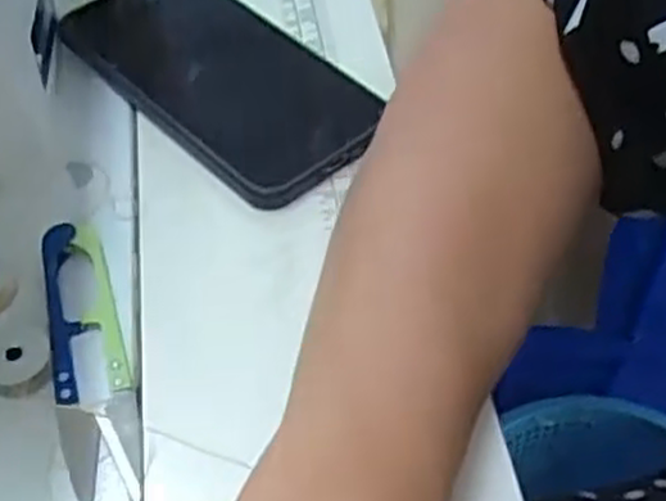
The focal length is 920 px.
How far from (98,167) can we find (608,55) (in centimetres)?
21.5

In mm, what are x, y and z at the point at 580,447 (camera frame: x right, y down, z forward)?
(232, 185, 888)

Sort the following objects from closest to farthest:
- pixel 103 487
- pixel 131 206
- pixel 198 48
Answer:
pixel 103 487 < pixel 131 206 < pixel 198 48

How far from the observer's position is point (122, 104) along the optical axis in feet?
1.38

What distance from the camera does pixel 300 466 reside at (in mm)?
260

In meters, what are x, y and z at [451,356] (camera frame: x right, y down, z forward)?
(0.035, 0.032, 0.282)

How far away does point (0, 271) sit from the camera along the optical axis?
0.35 meters

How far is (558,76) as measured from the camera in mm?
328

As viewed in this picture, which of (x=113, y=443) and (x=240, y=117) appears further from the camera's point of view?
(x=240, y=117)

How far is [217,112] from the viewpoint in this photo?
412 mm

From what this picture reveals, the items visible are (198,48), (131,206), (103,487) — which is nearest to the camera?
(103,487)

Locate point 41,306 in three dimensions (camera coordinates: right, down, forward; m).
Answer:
(-0.110, 0.021, 0.345)

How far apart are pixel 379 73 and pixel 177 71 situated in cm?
18.7

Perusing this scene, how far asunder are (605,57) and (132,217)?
0.641 feet

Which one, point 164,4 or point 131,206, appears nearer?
point 131,206

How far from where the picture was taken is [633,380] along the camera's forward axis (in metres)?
0.85

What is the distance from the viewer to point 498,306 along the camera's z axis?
0.989ft

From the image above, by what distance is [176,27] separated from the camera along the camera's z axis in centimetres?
44.5

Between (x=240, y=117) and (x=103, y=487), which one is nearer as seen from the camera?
(x=103, y=487)

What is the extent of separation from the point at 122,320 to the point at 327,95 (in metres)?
0.14

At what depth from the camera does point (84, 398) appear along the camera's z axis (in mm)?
322

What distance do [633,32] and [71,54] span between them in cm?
26.7

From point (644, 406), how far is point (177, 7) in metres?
0.60
